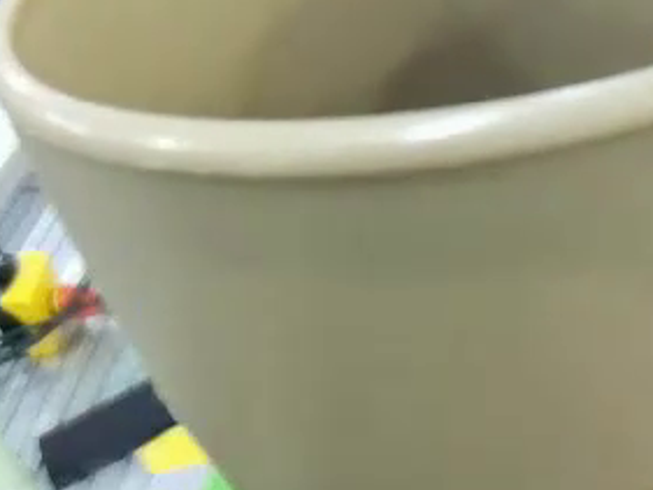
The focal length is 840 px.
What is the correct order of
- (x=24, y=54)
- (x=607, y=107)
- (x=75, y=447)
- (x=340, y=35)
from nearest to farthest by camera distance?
1. (x=607, y=107)
2. (x=24, y=54)
3. (x=340, y=35)
4. (x=75, y=447)

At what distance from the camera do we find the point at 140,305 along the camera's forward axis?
0.066 m

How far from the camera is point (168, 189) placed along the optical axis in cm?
5.2

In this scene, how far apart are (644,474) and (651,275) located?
2.7cm

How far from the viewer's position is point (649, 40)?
0.343ft

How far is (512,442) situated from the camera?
0.209 feet

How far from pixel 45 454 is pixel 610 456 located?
2.382ft

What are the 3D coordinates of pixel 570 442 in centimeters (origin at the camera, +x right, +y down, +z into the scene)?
(1.9, 1.6, 6.4)

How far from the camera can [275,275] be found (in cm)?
5.4

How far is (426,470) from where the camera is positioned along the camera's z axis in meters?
0.068

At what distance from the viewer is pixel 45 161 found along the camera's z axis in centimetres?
6.0

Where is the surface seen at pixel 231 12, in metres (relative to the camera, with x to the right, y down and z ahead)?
(-0.013, -0.031, 0.110)

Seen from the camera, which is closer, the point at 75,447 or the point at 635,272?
the point at 635,272

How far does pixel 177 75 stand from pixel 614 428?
70 millimetres

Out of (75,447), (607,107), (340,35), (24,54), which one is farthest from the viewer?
(75,447)

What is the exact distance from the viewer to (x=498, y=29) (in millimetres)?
118

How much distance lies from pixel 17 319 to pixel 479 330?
80.9 centimetres

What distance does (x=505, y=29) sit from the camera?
118mm

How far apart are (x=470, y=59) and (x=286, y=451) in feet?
0.236

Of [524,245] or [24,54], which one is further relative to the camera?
[24,54]

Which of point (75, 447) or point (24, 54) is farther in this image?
point (75, 447)

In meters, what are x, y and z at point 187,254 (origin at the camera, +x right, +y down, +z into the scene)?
(-0.009, 0.001, 0.056)
